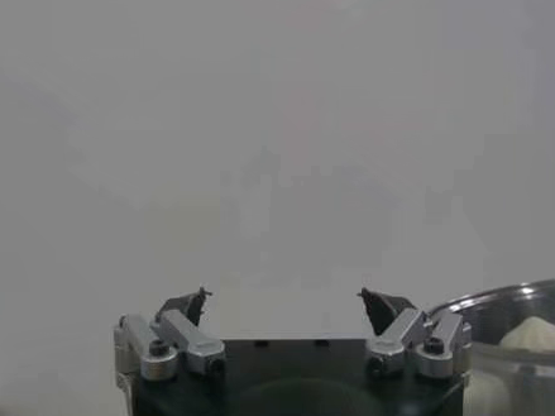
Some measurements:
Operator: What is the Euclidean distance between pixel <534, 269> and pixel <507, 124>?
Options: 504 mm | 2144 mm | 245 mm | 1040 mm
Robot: 245 mm
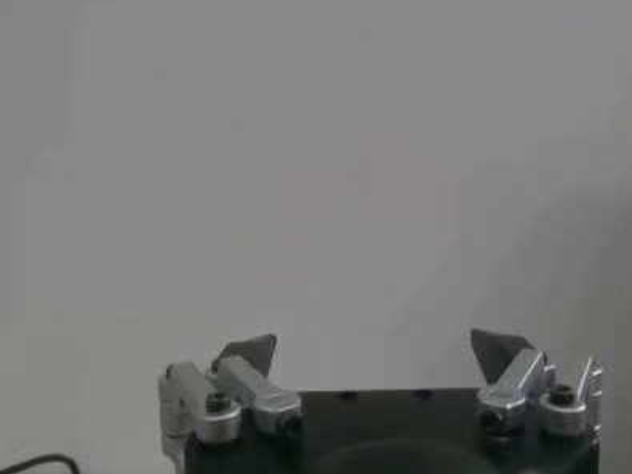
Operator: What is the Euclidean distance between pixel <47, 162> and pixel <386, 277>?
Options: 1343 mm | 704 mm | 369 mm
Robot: 369 mm
